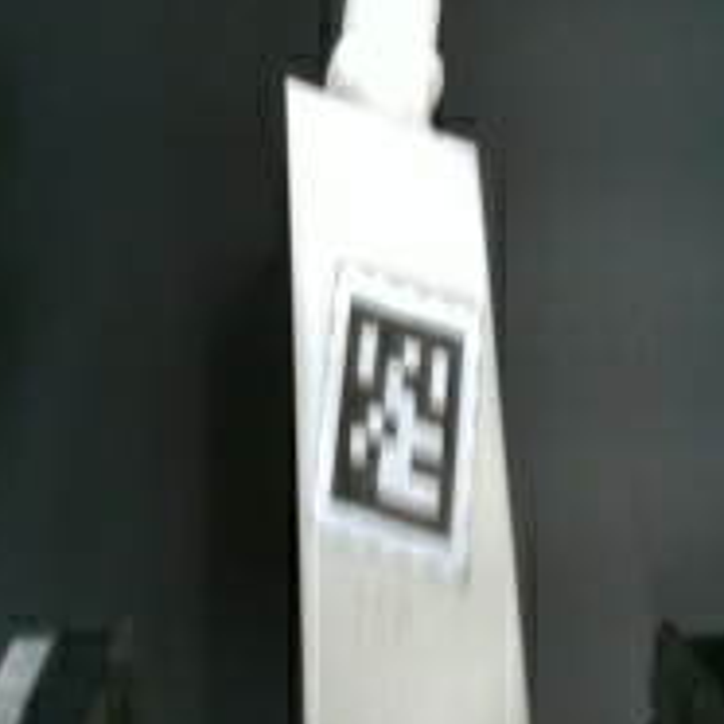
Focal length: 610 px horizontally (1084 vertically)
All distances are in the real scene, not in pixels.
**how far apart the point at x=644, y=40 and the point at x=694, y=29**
I get 0.015 m.

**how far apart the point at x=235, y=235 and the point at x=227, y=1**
I get 0.037 m.

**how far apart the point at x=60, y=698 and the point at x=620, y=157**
I get 0.141 m.

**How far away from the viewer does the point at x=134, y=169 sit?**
Approximately 0.145 m.

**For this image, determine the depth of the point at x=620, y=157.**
Close to 0.157 m.

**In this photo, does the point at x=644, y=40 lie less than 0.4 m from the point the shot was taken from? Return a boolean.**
True

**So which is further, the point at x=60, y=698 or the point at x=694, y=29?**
Looks like the point at x=694, y=29.

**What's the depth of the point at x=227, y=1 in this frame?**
Looks like 0.155 m.

